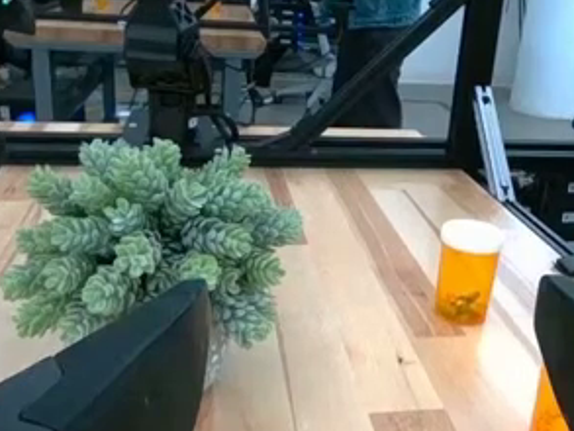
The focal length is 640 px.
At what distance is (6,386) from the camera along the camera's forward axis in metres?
0.070

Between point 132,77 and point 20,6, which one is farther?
point 132,77

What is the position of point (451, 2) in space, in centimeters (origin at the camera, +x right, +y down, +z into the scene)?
(19.8, -25.6, 74.4)

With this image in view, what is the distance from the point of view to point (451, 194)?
2.378 feet

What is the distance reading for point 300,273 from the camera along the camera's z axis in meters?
0.531

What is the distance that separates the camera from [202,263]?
1.034 ft

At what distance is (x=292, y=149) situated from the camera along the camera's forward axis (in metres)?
0.806

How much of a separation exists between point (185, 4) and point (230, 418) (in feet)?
1.539

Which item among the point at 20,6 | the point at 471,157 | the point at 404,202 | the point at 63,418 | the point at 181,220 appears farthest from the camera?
the point at 471,157

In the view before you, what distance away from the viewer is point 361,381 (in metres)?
0.399

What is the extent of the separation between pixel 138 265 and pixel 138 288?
0.52 inches

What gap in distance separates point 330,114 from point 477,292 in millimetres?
390

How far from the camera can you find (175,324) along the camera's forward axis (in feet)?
0.292

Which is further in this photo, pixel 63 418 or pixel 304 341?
pixel 304 341

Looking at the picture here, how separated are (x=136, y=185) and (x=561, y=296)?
0.264 metres

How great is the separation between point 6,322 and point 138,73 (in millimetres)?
342

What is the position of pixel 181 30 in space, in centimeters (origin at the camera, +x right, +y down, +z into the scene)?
(-10.9, -19.3, 66.3)

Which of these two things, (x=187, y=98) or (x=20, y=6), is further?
(x=187, y=98)

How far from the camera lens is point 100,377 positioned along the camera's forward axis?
2.83 inches

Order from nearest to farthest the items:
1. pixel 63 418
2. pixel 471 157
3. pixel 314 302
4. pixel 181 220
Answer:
pixel 63 418, pixel 181 220, pixel 314 302, pixel 471 157

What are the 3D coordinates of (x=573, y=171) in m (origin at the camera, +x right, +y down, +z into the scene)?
(0.409, -0.063, 0.880)

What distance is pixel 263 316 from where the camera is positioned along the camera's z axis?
0.338m

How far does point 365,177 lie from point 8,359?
47.3cm
